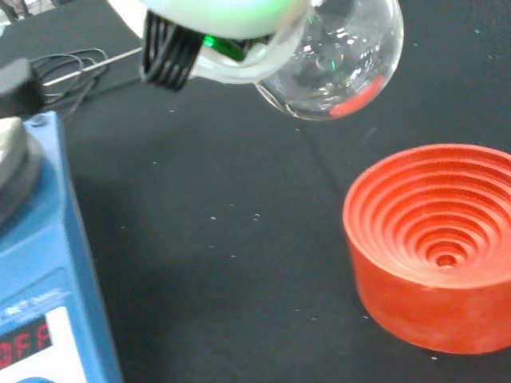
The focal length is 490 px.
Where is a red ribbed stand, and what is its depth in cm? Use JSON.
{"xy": [435, 280], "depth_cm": 20.2}
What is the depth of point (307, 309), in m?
0.27
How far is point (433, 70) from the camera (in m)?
0.40
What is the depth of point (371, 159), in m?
0.34
